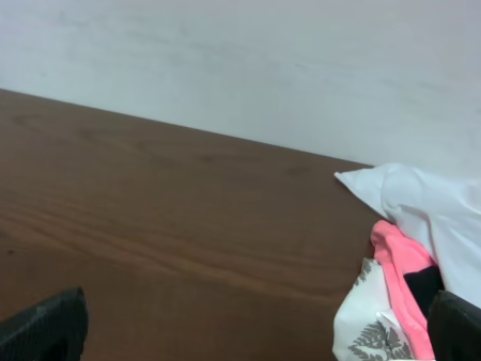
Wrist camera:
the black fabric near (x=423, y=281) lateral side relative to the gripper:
right
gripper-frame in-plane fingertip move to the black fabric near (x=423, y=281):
15.3 cm right and 13.9 cm down
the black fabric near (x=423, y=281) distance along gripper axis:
18.6 cm
